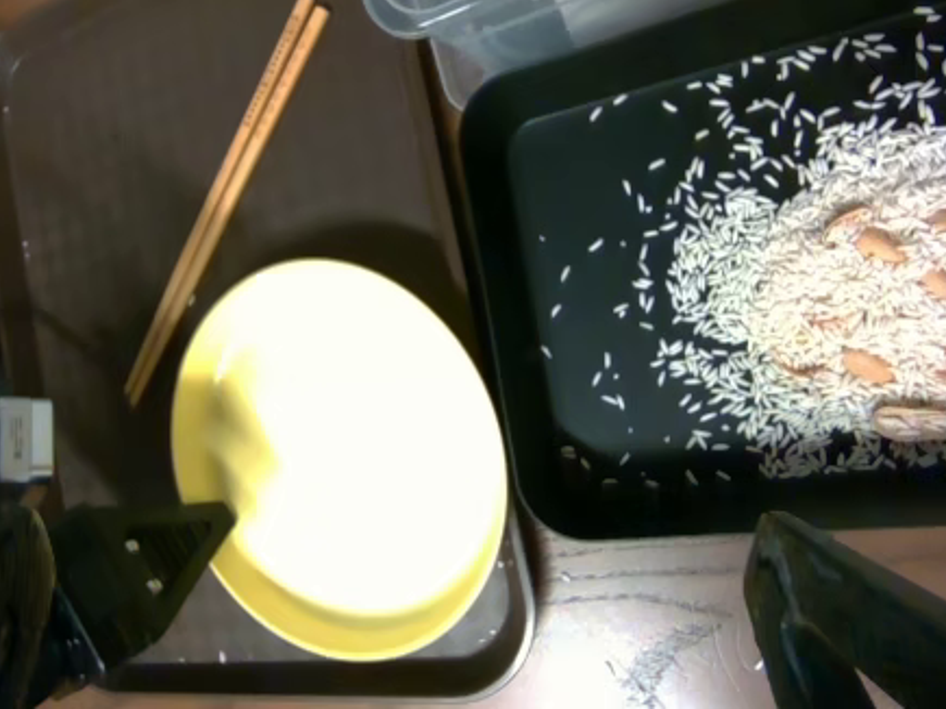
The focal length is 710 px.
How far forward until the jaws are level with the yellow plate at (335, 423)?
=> It's 8.9 in.
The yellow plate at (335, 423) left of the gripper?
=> Yep
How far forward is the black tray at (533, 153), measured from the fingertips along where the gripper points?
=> 9.7 in ahead.
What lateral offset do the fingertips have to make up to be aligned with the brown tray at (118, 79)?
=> About 6.4 in left.
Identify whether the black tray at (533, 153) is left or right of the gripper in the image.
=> right
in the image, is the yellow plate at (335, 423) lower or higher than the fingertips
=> In the image, the yellow plate at (335, 423) appears higher than the fingertips.
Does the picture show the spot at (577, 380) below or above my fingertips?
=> The spot at (577, 380) appears above the fingertips in the picture.
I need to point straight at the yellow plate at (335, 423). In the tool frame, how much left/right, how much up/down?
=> Go 1.1 in left and 4.9 in down.
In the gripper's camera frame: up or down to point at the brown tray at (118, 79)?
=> Looks like up.
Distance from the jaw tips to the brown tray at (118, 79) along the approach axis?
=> Approximately 14.3 in.
